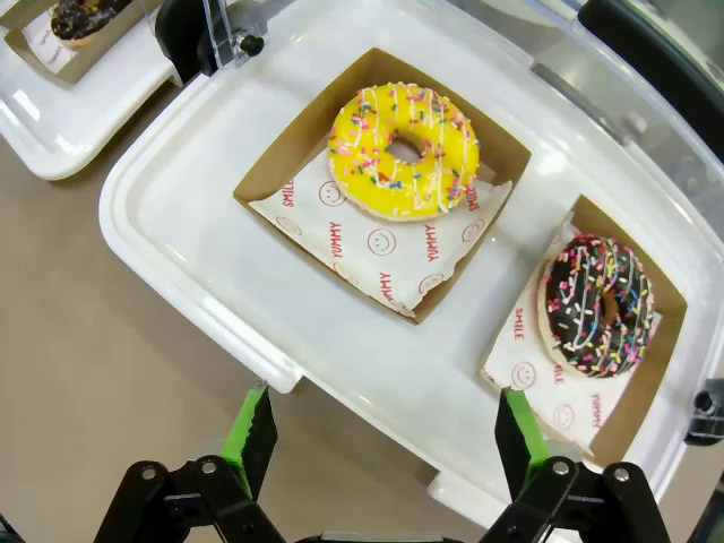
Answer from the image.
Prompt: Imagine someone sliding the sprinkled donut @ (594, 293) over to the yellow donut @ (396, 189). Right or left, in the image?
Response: left

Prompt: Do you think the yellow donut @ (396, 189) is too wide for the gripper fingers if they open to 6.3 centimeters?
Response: yes

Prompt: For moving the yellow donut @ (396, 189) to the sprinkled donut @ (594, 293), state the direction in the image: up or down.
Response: down

